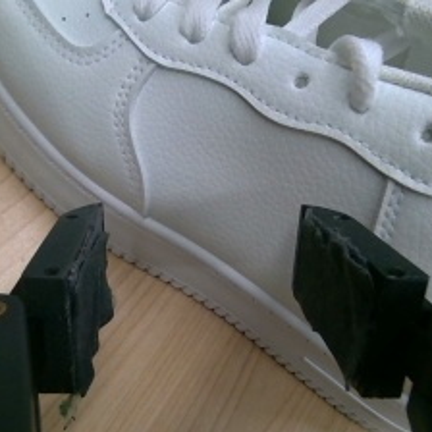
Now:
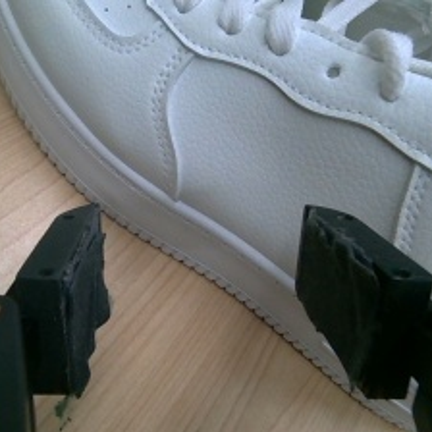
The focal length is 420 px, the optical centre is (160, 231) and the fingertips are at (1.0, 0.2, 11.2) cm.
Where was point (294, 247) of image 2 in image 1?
[268, 262]
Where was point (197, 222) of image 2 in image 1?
[168, 238]
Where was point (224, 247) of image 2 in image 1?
[198, 263]
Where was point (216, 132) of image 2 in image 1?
[183, 146]
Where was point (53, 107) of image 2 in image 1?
[14, 121]
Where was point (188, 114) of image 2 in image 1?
[152, 128]
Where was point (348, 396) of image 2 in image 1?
[333, 409]
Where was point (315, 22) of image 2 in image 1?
[281, 27]
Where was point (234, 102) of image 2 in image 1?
[200, 114]
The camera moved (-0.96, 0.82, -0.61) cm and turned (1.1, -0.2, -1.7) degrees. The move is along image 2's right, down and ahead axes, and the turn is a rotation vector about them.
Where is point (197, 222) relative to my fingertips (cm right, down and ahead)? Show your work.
Same point in image 1: (168, 238)
Lens distortion: small
Without the rotation = (168, 238) rotated by (-1.1, 0.2, 1.7) degrees = (169, 246)
Disparity in x = 169 − 197 = -28 px
Pixels from centre = 169 − 160 = 9 px
Depth = (focal length × move right − pixels from centre × move ahead) / disparity = (420 × (-0.96) − 9 × (-0.61)) / (-28) = (-403.2 − (-5.49)) / (-28) = -397.71 / (-28) = 14.2 cm
Right of the camera = (x − centre x) × depth / focal length = (197 − 160) × 14.2 / 420 = 1.3 cm
Down from the camera = (y − centre y) × depth / focal length = (222 − 231) × 14.2 / 420 = -0.3 cm
Offset = (right, down, depth) − fingertips = (1.3, -0.3, 14.2) − (1.0, 0.2, 11.2) = (0.3, -0.5, 3.0) cm
If I closed now, would that point be between the fingertips? no
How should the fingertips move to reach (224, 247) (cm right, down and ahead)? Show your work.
Same point in image 1: (198, 263)
Lens distortion: small
Without the rotation = (198, 263) rotated by (-1.1, 0.2, 1.7) degrees = (198, 272)
Disparity in x = 198 − 224 = -26 px
Pixels from centre = 198 − 160 = 38 px
Depth = (focal length × move right − pixels from centre × move ahead) / disparity = (420 × (-0.96) − 38 × (-0.61)) / (-26) = (-403.2 − (-23.18)) / (-26) = -380.02 / (-26) = 14.6 cm
Right of the camera = (x − centre x) × depth / focal length = (224 − 160) × 14.6 / 420 = 2.2 cm
Down from the camera = (y − centre y) × depth / focal length = (247 − 231) × 14.6 / 420 = 0.6 cm
Offset = (right, down, depth) − fingertips = (2.2, 0.6, 14.6) − (1.0, 0.2, 11.2) = (1.2, 0.4, 3.4) cm
If I closed now, would that point be between the fingertips? no
